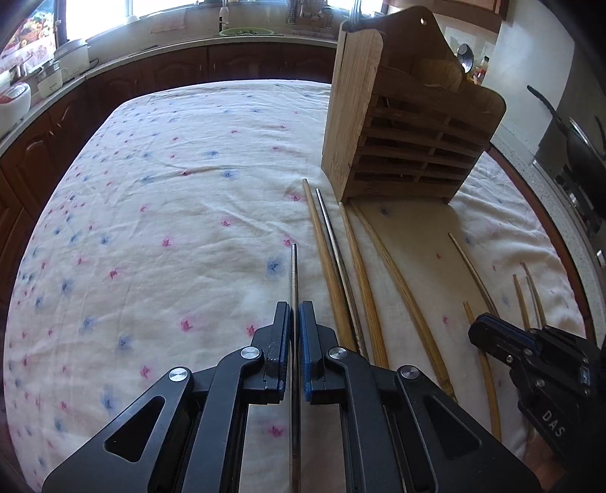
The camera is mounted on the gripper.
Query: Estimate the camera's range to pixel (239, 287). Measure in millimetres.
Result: 136 millimeters
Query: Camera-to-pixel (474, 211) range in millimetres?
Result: 214 millimeters
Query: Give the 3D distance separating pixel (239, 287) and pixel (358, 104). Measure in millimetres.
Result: 138 millimeters
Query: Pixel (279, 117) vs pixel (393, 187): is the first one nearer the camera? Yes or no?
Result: no
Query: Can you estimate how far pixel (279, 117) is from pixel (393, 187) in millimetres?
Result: 179 millimeters
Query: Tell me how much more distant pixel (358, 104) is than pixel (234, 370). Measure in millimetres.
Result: 58 millimeters
